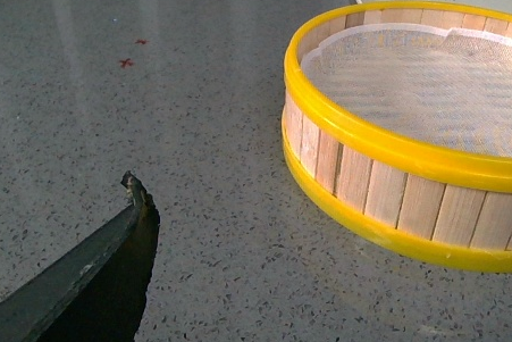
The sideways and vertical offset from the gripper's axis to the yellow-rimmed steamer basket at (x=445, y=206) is 6 cm right and 7 cm down.
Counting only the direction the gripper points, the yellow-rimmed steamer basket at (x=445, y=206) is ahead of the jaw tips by 8 cm.
